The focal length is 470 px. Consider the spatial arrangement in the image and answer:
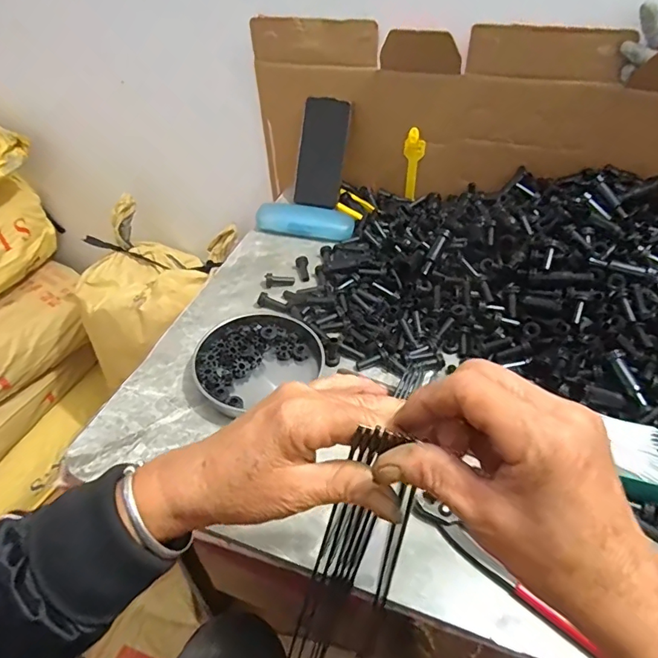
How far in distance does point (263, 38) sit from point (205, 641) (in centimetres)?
84.0

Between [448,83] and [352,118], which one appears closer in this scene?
[448,83]

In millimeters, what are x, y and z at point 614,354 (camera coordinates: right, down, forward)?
(300, 27, 490)

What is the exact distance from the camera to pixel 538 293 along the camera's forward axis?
1.831ft

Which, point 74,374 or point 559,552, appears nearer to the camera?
point 559,552

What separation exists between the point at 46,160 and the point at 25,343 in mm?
513

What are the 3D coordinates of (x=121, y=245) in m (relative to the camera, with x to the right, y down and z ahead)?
(-0.448, -0.179, 1.007)

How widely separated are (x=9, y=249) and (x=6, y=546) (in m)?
1.054

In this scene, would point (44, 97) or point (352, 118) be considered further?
point (44, 97)

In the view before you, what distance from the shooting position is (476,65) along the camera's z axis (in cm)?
64.8

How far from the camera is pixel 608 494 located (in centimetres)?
18.4

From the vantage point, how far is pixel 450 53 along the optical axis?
2.126 feet

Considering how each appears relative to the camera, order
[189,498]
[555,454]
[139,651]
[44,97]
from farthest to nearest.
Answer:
[44,97] → [139,651] → [189,498] → [555,454]

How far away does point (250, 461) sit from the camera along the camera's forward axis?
233 millimetres

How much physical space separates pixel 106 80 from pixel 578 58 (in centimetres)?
117.6

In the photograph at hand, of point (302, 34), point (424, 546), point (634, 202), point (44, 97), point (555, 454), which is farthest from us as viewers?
point (44, 97)

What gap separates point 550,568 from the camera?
18.1cm

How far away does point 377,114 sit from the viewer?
756 mm

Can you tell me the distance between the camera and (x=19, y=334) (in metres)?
1.084

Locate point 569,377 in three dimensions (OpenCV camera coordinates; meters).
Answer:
(0.255, 0.052, 0.494)

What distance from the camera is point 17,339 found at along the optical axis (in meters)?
1.077

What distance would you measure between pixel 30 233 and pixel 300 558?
1084 mm

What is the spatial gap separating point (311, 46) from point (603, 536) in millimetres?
754
